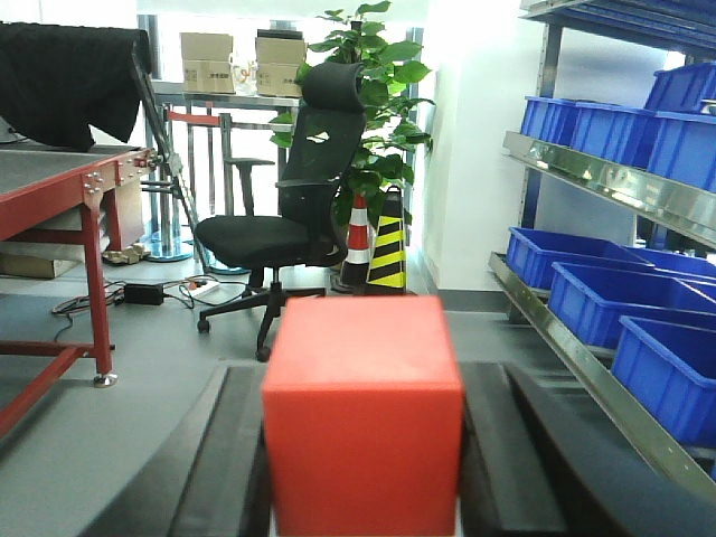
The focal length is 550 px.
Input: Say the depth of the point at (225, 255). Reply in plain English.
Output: It's roughly 2.10 m from the lens.
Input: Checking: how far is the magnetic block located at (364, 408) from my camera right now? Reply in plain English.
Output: Estimated at 0.08 m.
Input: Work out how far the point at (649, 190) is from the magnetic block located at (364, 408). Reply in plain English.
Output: The distance is about 1.46 m.
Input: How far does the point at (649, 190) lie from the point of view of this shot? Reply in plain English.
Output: The depth is 1.35 m.
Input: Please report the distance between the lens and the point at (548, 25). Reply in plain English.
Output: About 2.26 m.
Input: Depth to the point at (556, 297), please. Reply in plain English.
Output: It's about 1.86 m away.
